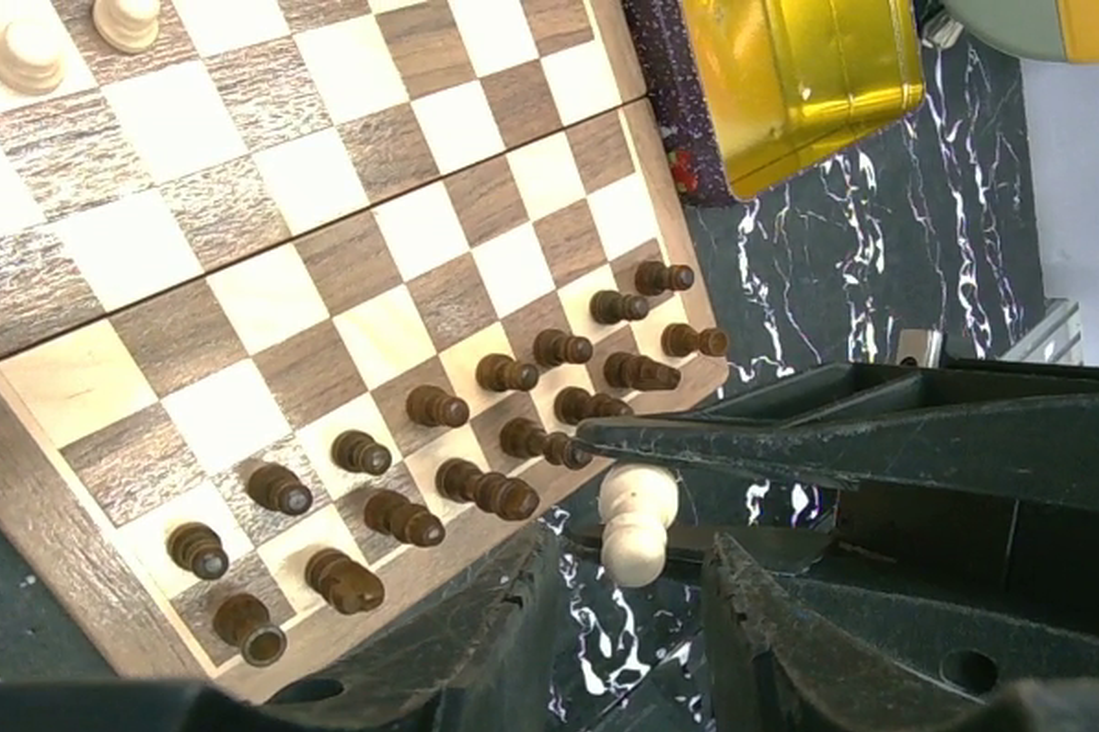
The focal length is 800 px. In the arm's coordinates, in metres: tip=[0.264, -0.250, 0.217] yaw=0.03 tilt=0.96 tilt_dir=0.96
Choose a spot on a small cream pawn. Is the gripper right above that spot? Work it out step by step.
Small cream pawn: pixel (21, 54)
Spot straight below the gripper: (626, 543)
Offset right in the picture ≈ -0.071 m
Offset up in the picture ≈ 0.112 m
Picture right, in the arm's axes = (cos(yaw), sin(yaw)) = (cos(0.03), sin(0.03)) = (1.000, 0.030)
Picture up, in the arm's axes = (-sin(yaw), cos(yaw)) = (-0.030, 1.000)
Move = offset right × picture right + offset up × picture up = -0.071 × (1.000, 0.030) + 0.112 × (-0.030, 1.000) = (-0.074, 0.110) m
New position = tip + move = (0.264, -0.250) + (-0.074, 0.110) = (0.190, -0.140) m
Length of the move = √((-0.074)² + 0.110²) = 0.133 m
Lined up (within 0.02 m)? 0.133 ≥ 0.02, so no
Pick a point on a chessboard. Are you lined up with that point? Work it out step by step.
Chessboard: pixel (129, 376)
Spot straight below the gripper: (626, 543)
Offset right in the picture ≈ -0.051 m
Offset up in the picture ≈ 0.024 m
Picture right, in the arm's axes = (cos(yaw), sin(yaw)) = (cos(0.03), sin(0.03)) = (1.000, 0.030)
Picture up, in the arm's axes = (-sin(yaw), cos(yaw)) = (-0.030, 1.000)
Move = offset right × picture right + offset up × picture up = -0.051 × (1.000, 0.030) + 0.024 × (-0.030, 1.000) = (-0.052, 0.022) m
New position = tip + move = (0.264, -0.250) + (-0.052, 0.022) = (0.212, -0.228) m
Length of the move = √((-0.052)² + 0.022²) = 0.056 m
Lined up (within 0.02 m)? 0.056 ≥ 0.02, so no
